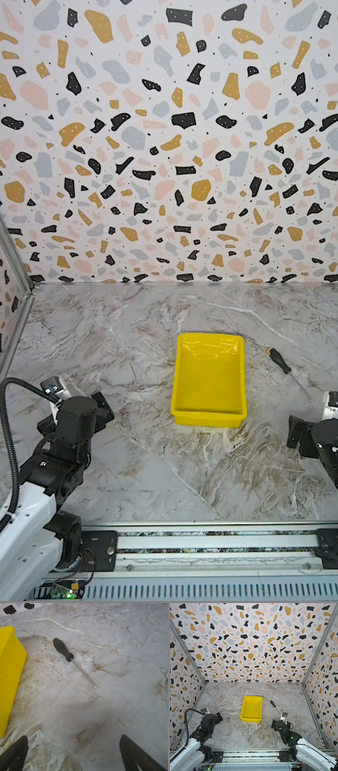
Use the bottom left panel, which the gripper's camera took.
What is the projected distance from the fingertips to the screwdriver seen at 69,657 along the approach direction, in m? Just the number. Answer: 0.180
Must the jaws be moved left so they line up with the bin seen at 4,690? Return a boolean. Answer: true
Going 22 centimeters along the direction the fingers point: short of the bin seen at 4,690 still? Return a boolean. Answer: false
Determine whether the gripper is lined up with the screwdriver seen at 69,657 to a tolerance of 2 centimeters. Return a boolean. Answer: false
